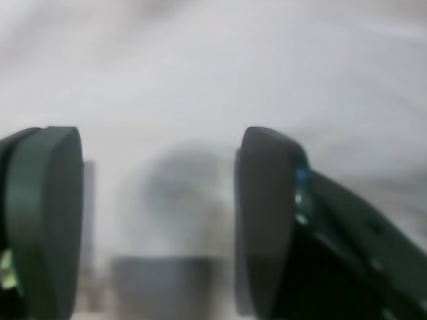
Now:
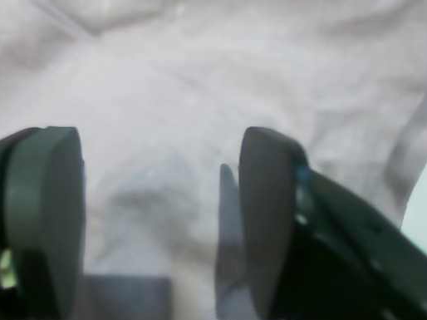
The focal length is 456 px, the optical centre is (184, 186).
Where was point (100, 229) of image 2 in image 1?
hidden
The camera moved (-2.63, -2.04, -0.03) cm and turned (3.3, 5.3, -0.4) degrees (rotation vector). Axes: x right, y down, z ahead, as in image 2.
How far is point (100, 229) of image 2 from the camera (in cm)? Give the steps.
Same point in image 1: hidden, so can't triangulate
Depth by eye ≈ 13.5 cm
